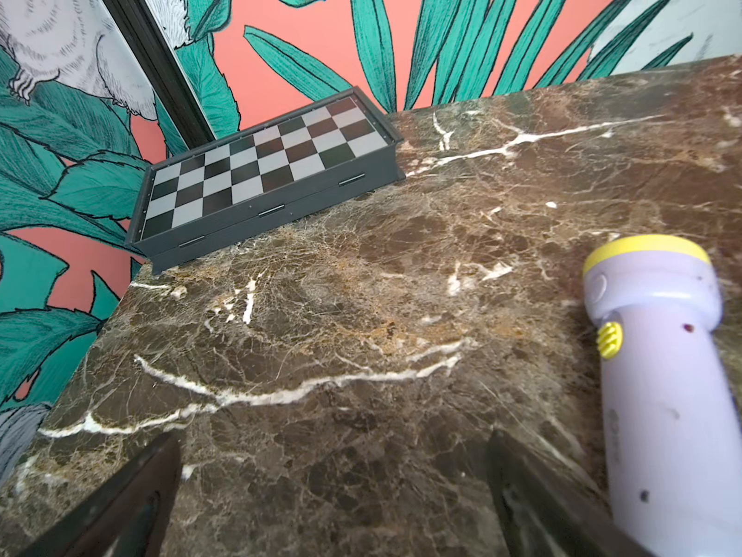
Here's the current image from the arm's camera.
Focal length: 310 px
Input: How far is it from the fingertips to the flashlight at x=685, y=501 in centimetres?
Output: 11.8
